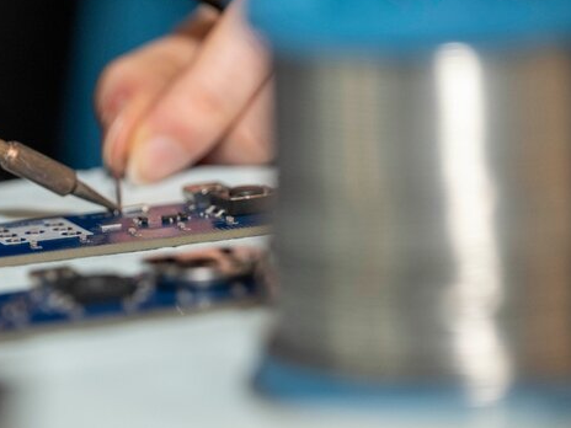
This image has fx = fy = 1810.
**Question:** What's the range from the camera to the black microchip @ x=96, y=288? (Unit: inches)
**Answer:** 13.4in.

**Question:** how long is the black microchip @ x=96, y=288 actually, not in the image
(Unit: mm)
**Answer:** 16mm.

